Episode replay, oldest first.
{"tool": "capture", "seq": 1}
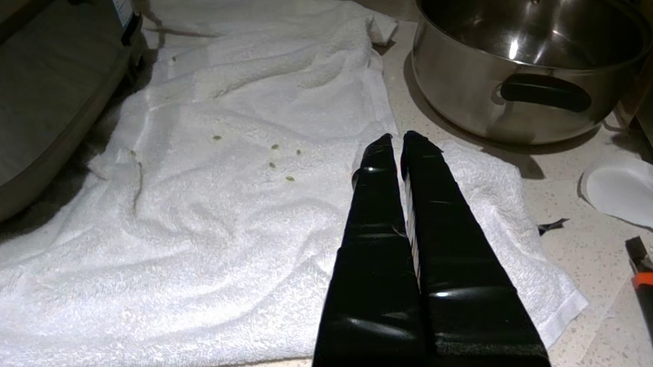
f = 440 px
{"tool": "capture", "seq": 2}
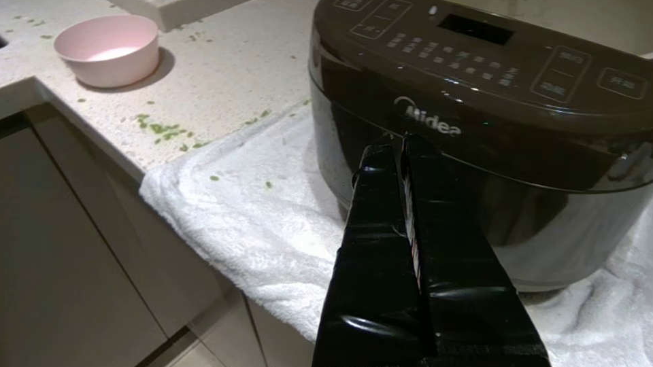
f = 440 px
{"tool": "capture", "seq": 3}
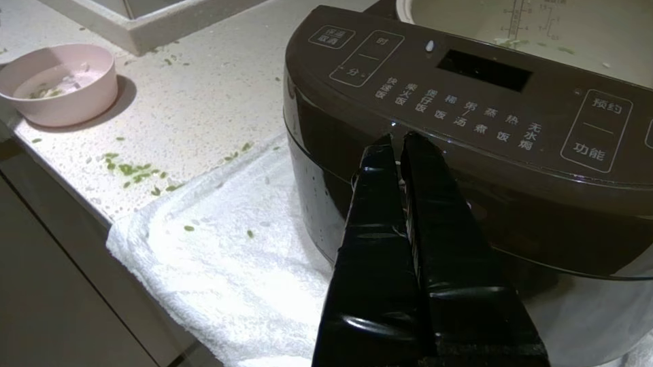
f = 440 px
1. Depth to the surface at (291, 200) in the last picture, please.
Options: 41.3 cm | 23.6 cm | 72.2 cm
41.3 cm
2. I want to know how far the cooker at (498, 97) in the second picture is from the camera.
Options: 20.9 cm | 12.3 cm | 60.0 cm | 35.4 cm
20.9 cm
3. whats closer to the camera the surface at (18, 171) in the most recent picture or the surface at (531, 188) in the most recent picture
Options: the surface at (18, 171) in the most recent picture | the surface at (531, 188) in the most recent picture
the surface at (531, 188) in the most recent picture
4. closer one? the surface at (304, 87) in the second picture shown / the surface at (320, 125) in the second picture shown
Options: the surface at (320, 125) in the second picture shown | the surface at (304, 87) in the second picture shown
the surface at (320, 125) in the second picture shown
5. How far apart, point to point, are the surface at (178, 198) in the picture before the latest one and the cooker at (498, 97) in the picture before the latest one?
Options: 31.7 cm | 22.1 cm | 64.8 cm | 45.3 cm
31.7 cm
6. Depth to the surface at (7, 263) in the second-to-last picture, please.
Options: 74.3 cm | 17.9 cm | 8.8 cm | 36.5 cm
74.3 cm
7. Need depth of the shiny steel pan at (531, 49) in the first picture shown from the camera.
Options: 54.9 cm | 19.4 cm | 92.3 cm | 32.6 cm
54.9 cm
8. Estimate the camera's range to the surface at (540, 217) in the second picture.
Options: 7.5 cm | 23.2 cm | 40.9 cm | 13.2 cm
23.2 cm
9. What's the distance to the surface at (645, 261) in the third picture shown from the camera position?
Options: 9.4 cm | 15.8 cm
15.8 cm
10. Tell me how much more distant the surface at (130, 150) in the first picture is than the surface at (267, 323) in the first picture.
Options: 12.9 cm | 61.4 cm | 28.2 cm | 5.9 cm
12.9 cm
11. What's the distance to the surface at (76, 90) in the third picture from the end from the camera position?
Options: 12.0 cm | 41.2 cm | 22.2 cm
41.2 cm
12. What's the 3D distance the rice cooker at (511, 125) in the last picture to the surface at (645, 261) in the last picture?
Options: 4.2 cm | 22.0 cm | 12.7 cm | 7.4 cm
7.4 cm
